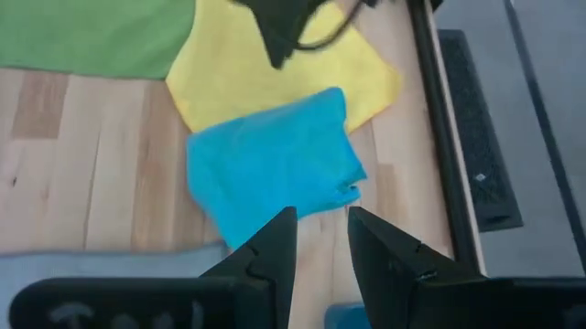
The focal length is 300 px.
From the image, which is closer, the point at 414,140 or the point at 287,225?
the point at 287,225

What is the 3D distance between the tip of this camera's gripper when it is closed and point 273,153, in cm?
24.5

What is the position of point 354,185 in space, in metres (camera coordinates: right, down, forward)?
(0.080, 0.025, 0.395)

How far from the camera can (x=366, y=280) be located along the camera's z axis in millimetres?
86

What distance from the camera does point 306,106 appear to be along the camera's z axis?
37.1cm

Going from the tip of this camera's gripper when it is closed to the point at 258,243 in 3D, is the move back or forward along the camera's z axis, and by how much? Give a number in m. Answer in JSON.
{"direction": "back", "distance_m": 0.035}

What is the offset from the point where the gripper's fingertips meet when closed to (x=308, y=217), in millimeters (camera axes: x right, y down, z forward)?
(6, 46, 263)

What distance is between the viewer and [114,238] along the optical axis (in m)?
0.323

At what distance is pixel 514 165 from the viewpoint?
150.9 cm

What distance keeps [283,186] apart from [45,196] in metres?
0.260

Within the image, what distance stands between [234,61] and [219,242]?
242mm

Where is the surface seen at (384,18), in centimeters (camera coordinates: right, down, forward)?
(14.7, -24.3, 48.5)

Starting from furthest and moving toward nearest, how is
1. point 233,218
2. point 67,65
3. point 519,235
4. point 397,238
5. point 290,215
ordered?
point 519,235
point 67,65
point 233,218
point 290,215
point 397,238

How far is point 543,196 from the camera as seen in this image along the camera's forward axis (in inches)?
58.84

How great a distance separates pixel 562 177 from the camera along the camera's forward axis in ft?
5.097

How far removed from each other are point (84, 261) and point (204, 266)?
12.1 cm

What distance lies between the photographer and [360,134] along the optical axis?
1.373 feet

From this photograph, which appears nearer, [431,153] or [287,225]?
[287,225]

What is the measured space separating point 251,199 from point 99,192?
171mm

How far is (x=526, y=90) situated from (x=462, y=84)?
1.224 m

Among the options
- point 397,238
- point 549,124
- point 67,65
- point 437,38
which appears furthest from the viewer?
point 549,124

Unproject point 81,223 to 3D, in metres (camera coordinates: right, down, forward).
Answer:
(-0.232, 0.062, 0.321)

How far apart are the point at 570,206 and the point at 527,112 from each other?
53.0 cm

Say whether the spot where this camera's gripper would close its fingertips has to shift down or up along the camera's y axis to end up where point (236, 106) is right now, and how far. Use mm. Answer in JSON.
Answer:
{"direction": "up", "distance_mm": 97}

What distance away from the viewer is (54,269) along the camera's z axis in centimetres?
30.0

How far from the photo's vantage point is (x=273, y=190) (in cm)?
34.5

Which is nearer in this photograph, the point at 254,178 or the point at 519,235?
the point at 254,178
